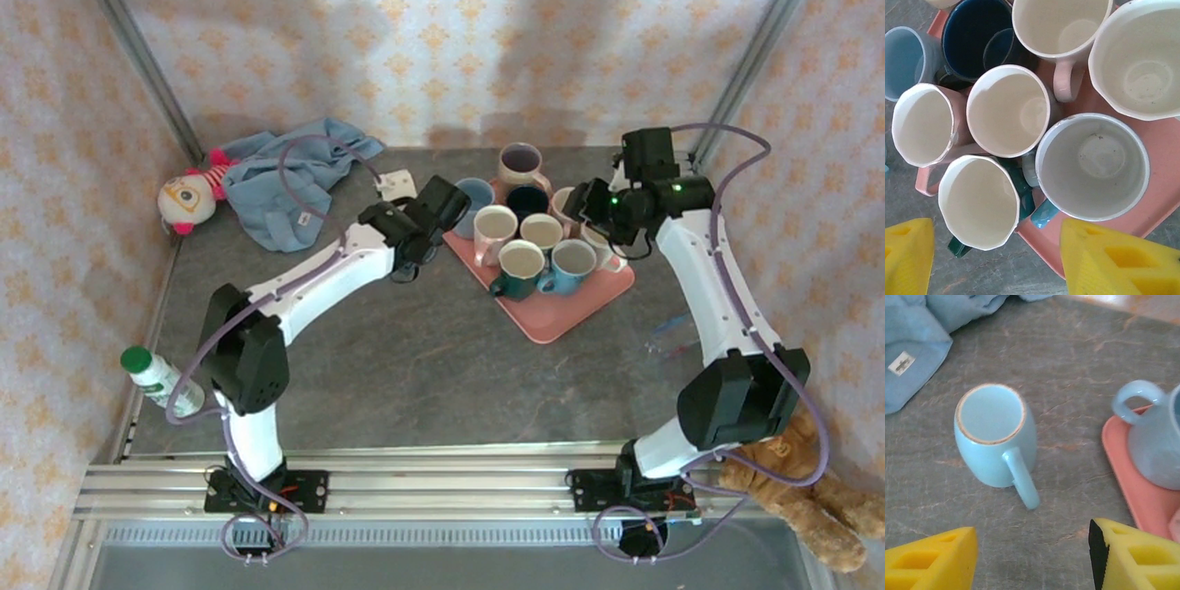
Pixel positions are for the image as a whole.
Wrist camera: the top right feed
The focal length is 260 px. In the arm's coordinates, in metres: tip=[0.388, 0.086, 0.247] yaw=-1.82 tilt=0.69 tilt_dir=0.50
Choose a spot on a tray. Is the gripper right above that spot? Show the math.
Tray: at (1174, 174)
Going straight down, the gripper lands at: (1096, 168)
Error right in the image ≈ 0.074 m
Error up in the image ≈ -0.002 m
Image right, in the arm's axes = (cos(yaw), sin(yaw)) = (cos(-1.82), sin(-1.82)) = (-0.247, -0.969)
Image up, in the arm's axes = (-sin(yaw), cos(yaw)) = (0.969, -0.247)
Move = error right · image right + error up · image up = 0.074 · (-0.247, -0.969) + (-0.002) · (0.969, -0.247) = (-0.020, -0.071) m
Goal = tip + move = (0.388, 0.086) + (-0.020, -0.071) = (0.368, 0.015) m
Length of the move = √((-0.020)² + (-0.071)²) = 0.074 m
Lined up (within 0.02 m)? 0.074 ≥ 0.02, so no
